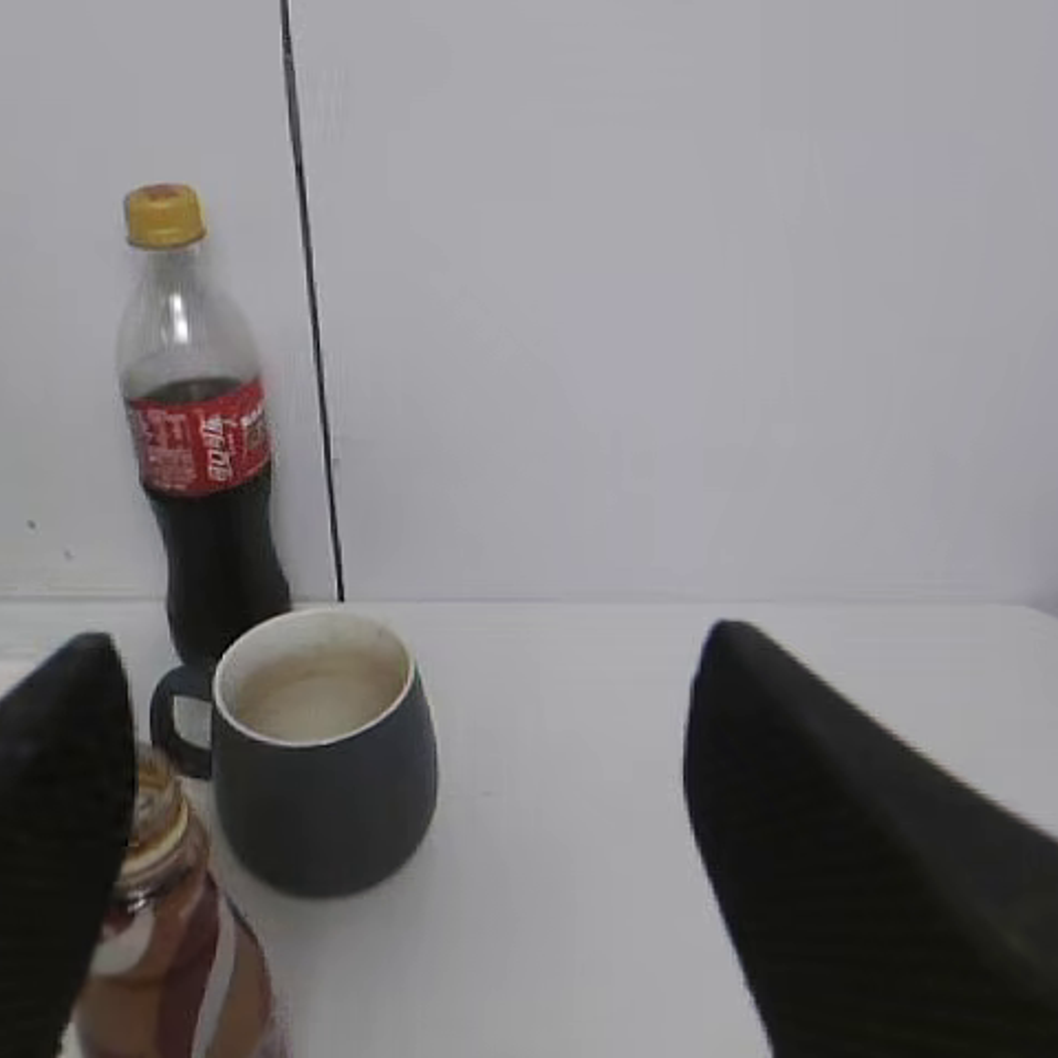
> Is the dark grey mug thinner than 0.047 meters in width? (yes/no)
no
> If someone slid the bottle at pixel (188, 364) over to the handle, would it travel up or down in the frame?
down
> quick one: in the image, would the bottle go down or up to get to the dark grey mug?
down
